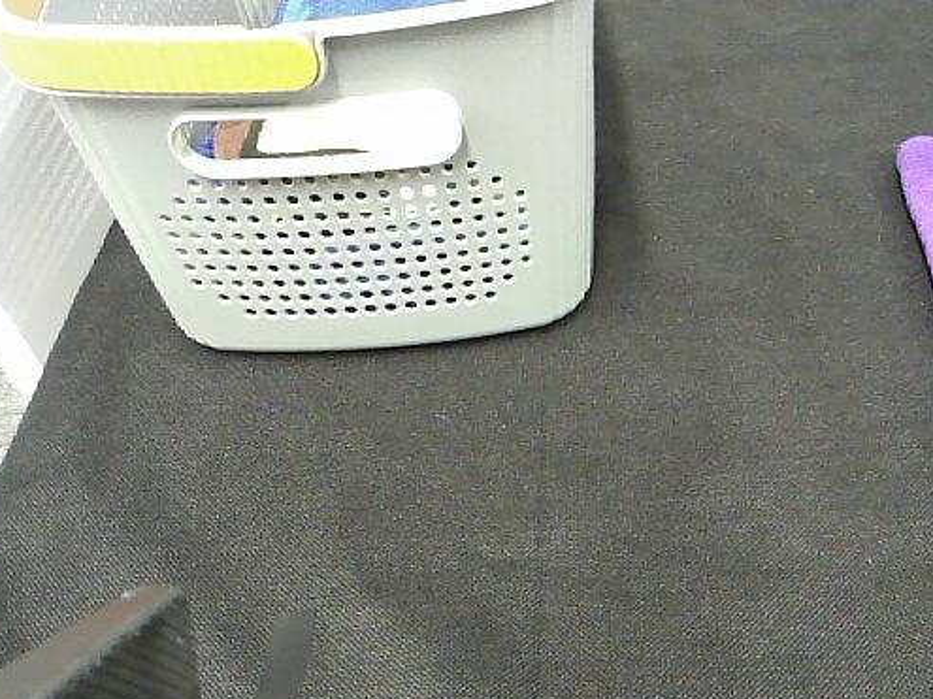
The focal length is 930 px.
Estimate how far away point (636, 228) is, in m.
0.544
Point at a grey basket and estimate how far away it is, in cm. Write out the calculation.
Position in the image: (377, 243)
Endpoints: (93, 176), (594, 176)
Size in pixels = 594 − 93 = 501 px
True size ≈ 21.9 cm
Distance from the camera = focal length × true size ÷ size in pixels = 930 × 21.9 ÷ 501 = 40.7 cm
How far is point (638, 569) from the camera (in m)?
0.401
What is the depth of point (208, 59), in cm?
35.1
